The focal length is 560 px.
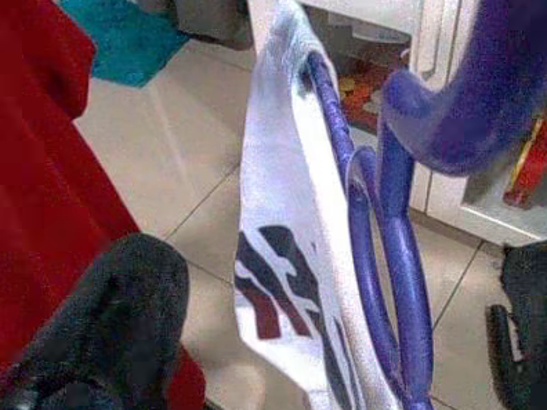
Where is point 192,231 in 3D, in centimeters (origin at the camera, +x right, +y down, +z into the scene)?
(-16.0, 5.3, 113.3)

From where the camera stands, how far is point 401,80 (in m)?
0.064

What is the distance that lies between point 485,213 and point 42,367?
980 mm

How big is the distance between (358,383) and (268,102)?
169mm

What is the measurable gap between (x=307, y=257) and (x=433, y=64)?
1.870ft

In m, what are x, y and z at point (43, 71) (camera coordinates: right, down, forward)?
(-0.170, -0.099, 0.430)

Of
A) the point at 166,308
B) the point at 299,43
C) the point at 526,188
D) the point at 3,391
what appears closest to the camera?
the point at 3,391

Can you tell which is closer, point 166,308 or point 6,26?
point 166,308

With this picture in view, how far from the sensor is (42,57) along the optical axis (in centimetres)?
42.5

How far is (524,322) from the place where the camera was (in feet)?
0.302

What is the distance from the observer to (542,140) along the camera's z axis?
34.55 inches

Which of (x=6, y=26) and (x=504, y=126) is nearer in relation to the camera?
(x=504, y=126)

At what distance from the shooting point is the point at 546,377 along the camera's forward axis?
84 mm

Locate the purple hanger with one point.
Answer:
(401, 272)

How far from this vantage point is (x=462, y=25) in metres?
0.732

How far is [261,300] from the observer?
0.400 m

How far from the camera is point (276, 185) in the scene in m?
0.309

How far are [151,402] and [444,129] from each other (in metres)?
0.055
